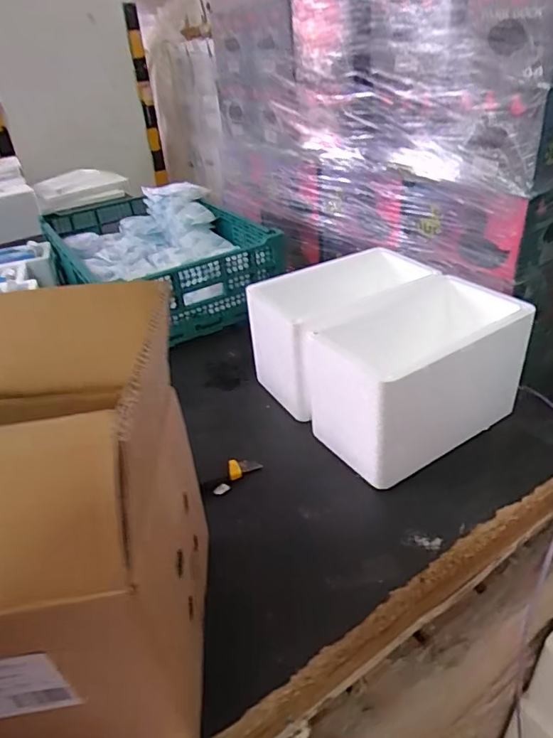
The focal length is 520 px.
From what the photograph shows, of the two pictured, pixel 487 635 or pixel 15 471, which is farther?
pixel 487 635

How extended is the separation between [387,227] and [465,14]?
404mm

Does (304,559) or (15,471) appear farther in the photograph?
(304,559)

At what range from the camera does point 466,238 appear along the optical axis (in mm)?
1000

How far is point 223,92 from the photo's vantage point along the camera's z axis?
4.859 ft

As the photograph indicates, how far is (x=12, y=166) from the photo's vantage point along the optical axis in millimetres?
1941

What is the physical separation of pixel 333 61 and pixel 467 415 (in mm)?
845

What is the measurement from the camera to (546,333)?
41.32 inches

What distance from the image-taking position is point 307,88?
121.0 cm

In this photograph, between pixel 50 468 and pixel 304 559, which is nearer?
pixel 50 468

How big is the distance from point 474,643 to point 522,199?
2.292ft

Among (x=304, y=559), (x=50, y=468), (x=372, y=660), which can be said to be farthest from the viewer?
(x=304, y=559)

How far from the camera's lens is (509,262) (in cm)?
94.1

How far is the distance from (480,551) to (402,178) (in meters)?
0.737

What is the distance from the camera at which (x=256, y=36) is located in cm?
125.9

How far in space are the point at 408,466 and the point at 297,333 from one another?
23.7cm

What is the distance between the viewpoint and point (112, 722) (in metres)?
0.409

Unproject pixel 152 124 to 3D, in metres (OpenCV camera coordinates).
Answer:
(-0.634, -1.248, 2.637)

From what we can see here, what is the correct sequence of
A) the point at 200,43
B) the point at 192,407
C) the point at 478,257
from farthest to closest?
1. the point at 200,43
2. the point at 478,257
3. the point at 192,407

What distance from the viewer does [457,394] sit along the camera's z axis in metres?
0.693

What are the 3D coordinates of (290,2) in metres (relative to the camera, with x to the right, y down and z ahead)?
(0.030, -0.802, 1.129)

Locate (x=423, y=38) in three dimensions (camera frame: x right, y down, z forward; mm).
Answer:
(255, -574, 897)

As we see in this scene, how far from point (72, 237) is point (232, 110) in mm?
595
